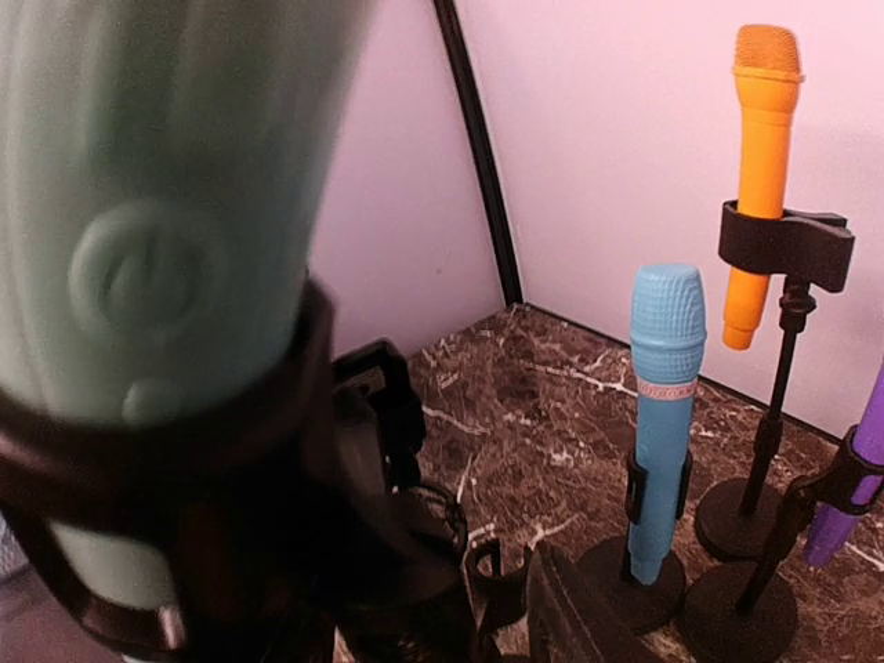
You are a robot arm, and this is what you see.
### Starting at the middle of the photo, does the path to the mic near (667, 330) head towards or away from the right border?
towards

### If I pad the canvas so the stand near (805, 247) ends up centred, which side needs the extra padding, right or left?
right

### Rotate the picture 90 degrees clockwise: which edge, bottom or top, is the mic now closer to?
bottom

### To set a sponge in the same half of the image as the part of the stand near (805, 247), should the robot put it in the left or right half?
right

